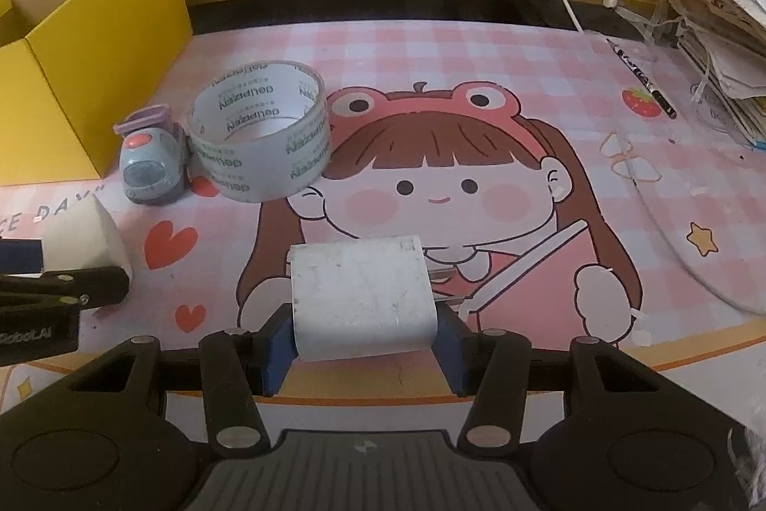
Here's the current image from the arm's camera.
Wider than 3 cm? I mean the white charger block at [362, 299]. yes
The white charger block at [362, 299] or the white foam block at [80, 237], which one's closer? white charger block
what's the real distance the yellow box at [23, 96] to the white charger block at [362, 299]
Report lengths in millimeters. 245
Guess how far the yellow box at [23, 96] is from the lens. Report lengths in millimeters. 197
